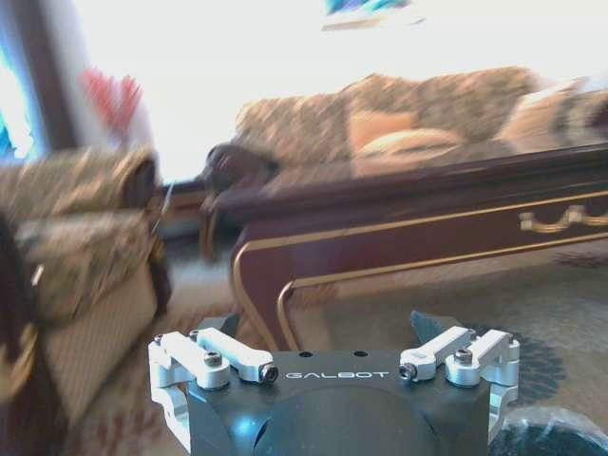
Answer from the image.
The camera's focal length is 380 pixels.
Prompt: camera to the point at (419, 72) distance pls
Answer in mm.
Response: 2796 mm

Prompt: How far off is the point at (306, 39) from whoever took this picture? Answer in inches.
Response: 106.2 in

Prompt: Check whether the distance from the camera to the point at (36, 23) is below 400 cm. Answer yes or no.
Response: yes

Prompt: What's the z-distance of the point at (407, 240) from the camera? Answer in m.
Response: 0.771 m

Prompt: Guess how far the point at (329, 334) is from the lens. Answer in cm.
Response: 120.0 cm

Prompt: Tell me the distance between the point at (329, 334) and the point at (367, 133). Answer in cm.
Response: 159.8 cm

